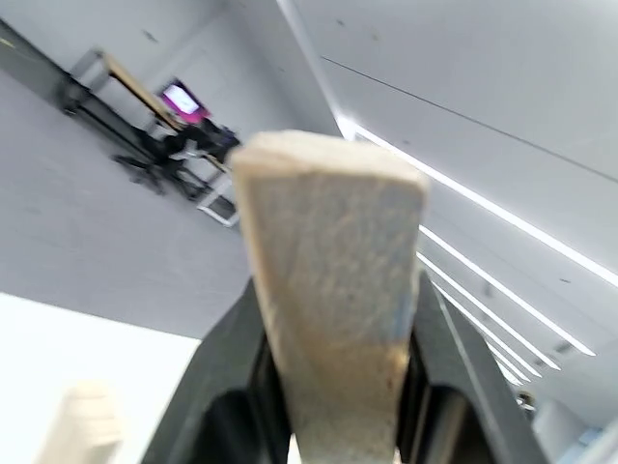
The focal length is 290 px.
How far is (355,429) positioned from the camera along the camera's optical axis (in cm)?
6.4

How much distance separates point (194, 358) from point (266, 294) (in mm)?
19

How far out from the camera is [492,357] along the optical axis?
0.180 ft

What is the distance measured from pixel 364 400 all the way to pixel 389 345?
0.014m

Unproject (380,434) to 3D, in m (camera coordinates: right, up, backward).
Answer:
(0.012, -0.041, -0.064)

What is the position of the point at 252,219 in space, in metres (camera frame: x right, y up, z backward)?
(-0.013, 0.005, -0.052)

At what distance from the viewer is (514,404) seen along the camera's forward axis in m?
0.050

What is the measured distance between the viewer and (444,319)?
59 mm

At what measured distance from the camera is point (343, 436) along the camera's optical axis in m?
0.065

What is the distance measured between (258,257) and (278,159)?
0.018 metres

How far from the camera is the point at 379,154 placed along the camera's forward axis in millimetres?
57

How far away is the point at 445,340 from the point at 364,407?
22 millimetres

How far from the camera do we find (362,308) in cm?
5.5

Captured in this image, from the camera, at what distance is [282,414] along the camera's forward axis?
0.204ft

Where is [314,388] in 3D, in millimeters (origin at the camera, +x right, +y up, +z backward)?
(-2, -29, -60)

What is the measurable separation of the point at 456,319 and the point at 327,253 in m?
0.030

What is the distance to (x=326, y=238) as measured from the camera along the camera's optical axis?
0.172ft
